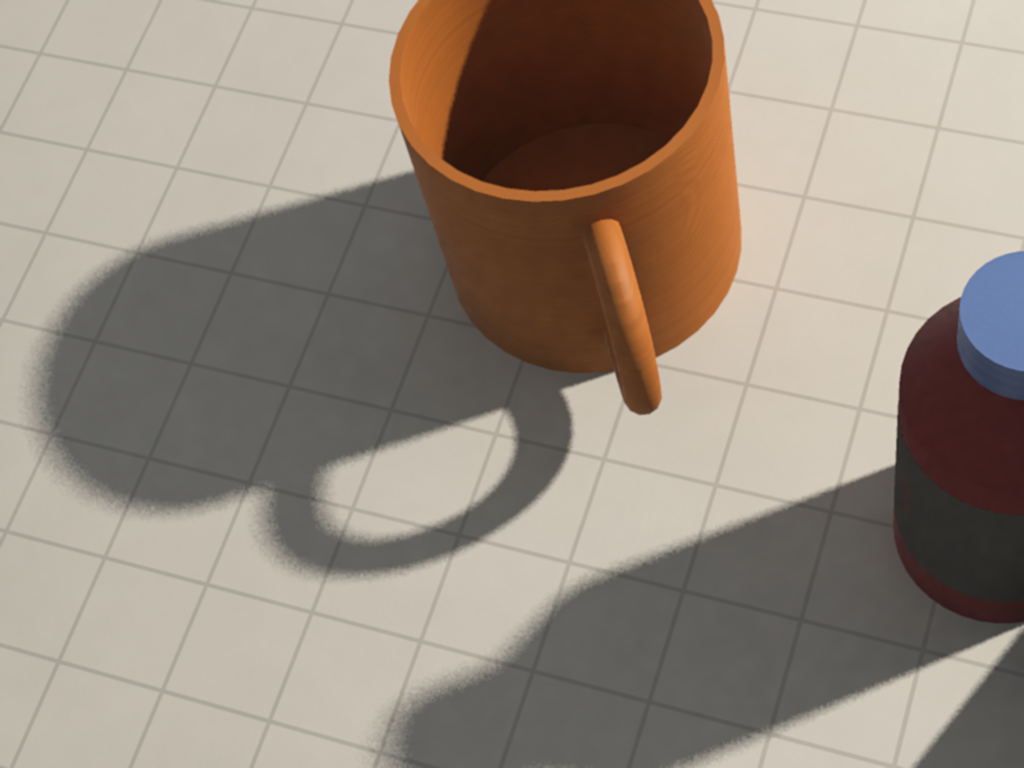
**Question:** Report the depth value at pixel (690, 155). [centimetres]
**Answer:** 49.5

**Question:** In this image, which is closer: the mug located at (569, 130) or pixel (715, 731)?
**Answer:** pixel (715, 731)

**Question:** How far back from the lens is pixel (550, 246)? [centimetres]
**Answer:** 50.5

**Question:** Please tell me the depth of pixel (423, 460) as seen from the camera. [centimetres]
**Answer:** 55.8

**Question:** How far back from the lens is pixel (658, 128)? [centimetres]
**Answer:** 59.1

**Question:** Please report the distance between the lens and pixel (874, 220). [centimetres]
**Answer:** 57.3

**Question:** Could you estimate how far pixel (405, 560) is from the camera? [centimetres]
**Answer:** 54.4

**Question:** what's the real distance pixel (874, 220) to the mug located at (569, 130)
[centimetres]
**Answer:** 9.6

